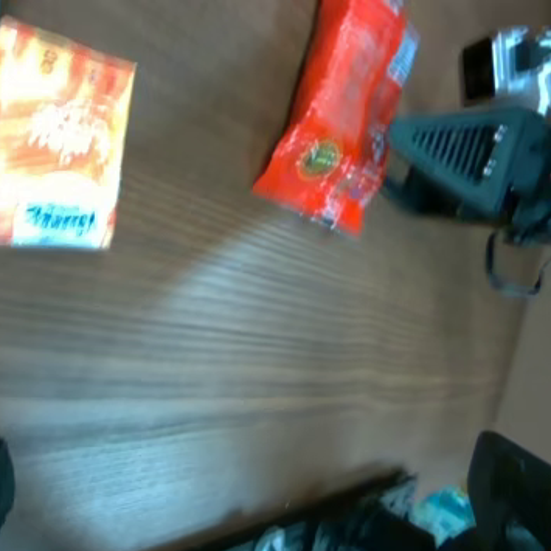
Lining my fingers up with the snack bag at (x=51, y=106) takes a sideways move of 66 mm left.
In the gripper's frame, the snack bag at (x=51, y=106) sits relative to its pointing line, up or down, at 49 mm up.
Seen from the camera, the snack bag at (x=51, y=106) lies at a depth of 178 mm.
